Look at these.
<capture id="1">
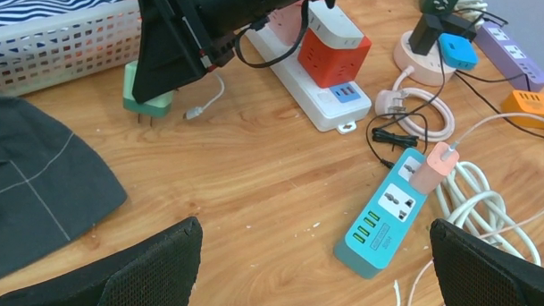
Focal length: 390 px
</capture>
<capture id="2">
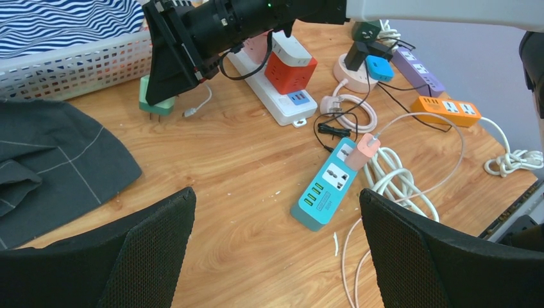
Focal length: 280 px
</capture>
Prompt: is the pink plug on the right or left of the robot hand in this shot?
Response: right

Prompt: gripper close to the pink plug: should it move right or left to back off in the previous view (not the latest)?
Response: left

